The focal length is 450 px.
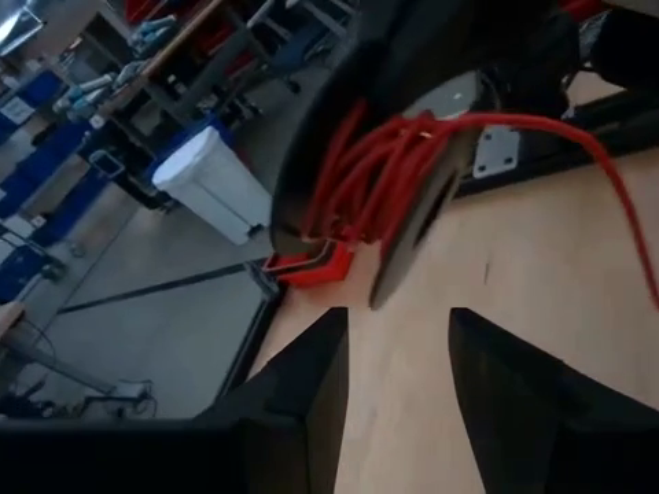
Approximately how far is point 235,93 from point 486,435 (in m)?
4.169

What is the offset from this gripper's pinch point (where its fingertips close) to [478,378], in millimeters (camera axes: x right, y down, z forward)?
(11, 5, -24)

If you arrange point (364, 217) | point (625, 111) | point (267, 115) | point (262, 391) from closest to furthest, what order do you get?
1. point (262, 391)
2. point (364, 217)
3. point (625, 111)
4. point (267, 115)

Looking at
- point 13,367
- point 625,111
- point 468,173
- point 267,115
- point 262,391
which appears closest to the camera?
point 262,391

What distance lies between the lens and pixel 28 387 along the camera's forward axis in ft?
8.418

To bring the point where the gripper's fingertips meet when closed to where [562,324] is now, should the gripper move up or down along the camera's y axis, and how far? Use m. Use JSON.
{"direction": "down", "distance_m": 0.042}

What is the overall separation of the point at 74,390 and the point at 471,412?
3340mm

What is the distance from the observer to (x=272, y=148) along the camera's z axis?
351.5 centimetres

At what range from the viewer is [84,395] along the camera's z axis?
9.131 ft

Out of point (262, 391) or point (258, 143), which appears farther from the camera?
point (258, 143)

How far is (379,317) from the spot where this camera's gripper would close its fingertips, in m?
0.377

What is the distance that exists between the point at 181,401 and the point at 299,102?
8.750 feet

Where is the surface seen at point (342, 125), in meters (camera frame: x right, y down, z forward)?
(0.003, -0.030, 0.111)

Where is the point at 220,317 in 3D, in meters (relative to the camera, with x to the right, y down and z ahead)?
(-0.580, 0.380, 2.427)

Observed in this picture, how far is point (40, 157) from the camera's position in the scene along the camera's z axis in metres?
4.672

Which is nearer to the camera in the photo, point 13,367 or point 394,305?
point 394,305

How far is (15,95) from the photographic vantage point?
177.24 inches

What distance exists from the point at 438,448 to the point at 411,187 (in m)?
0.301

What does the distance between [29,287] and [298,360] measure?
548.3 centimetres

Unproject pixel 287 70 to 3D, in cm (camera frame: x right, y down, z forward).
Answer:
(-26.5, -113.9, 289.9)

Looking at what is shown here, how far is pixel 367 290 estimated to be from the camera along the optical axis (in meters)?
0.521

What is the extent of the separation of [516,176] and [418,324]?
0.191 meters

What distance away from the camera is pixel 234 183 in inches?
101.94

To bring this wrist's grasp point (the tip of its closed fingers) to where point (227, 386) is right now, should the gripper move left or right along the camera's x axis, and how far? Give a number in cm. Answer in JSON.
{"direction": "left", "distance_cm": 14.1}

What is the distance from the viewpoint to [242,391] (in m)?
0.066

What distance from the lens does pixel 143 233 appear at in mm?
4472

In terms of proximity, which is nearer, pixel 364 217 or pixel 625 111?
pixel 364 217
